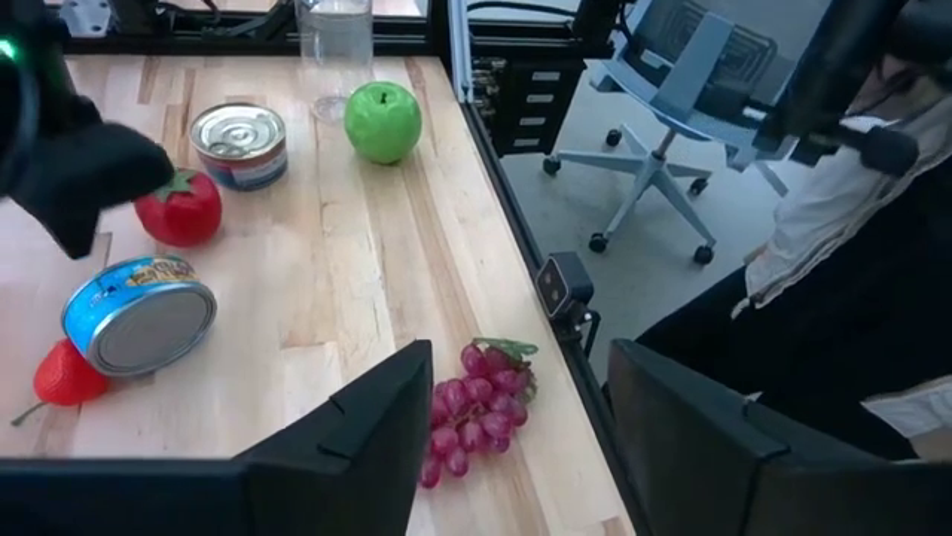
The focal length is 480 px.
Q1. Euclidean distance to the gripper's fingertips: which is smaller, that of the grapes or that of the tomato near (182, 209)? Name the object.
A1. grapes

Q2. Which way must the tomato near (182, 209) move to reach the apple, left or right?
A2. right

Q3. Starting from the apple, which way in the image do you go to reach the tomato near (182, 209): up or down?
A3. down

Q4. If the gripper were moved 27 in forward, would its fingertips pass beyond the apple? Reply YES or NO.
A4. YES.

